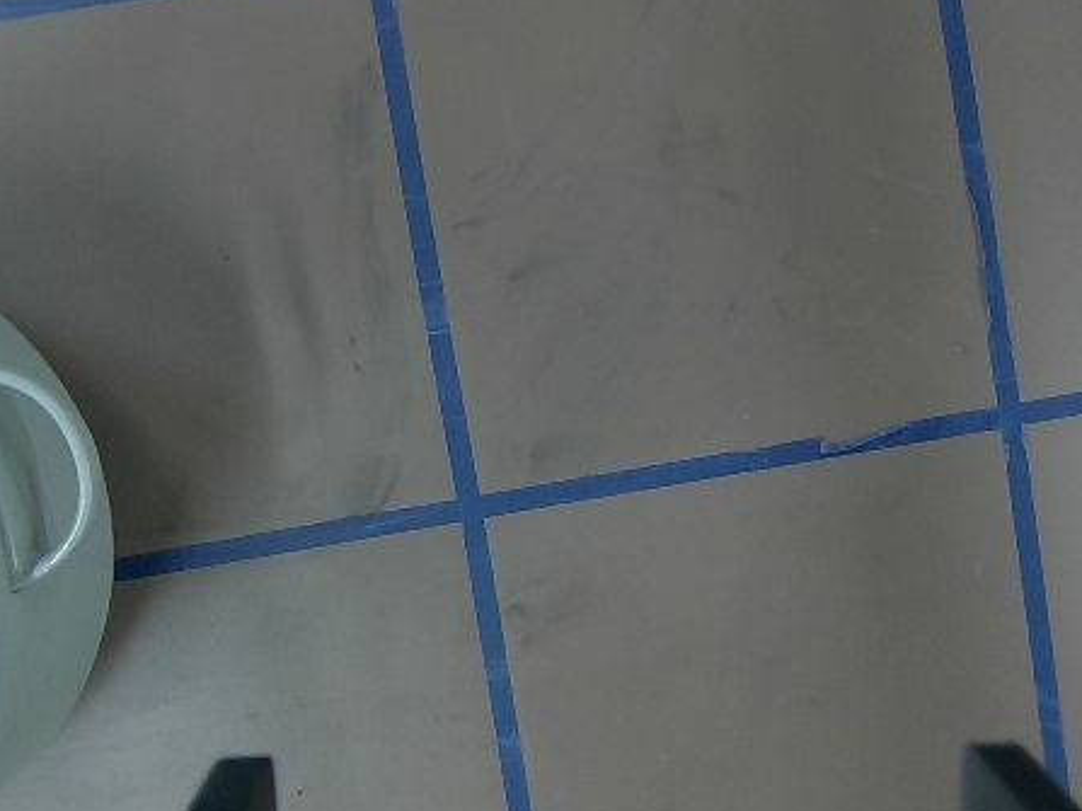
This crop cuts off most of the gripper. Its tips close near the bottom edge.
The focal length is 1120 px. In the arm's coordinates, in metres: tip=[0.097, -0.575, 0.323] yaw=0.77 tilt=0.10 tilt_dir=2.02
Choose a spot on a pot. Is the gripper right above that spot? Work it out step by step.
Pot: at (88, 582)
Spot straight below the gripper: (535, 498)
Error right in the image: about -0.169 m
Error up in the image: about -0.022 m
Image right, in the arm's axes = (cos(yaw), sin(yaw)) = (cos(0.77), sin(0.77)) = (0.718, 0.696)
Image up, in the arm's axes = (-sin(yaw), cos(yaw)) = (-0.696, 0.718)
Move = error right * image right + error up * image up = -0.169 * (0.718, 0.696) + (-0.022) * (-0.696, 0.718) = (-0.106, -0.133) m
Target = tip + move = (0.097, -0.575) + (-0.106, -0.133) = (-0.009, -0.708) m
Length of the move = sqrt((-0.106)^2 + (-0.133)^2) = 0.170 m
Lined up (within 0.02 m)? 0.170 >= 0.02, so no
